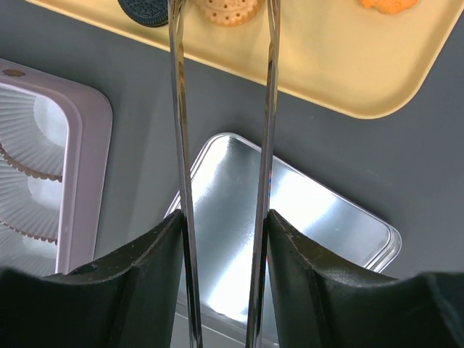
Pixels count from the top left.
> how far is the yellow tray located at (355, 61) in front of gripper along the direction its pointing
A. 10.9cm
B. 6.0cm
A
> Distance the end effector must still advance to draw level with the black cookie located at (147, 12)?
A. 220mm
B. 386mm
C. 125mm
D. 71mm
C
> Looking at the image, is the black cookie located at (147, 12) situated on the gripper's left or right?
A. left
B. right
A
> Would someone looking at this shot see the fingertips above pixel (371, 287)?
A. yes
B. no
A
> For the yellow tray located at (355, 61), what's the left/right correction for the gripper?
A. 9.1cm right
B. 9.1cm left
A
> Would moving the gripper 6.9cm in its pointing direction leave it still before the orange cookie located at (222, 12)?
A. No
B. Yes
B
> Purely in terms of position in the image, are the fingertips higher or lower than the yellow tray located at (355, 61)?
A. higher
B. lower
B
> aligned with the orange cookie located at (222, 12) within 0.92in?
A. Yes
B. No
B
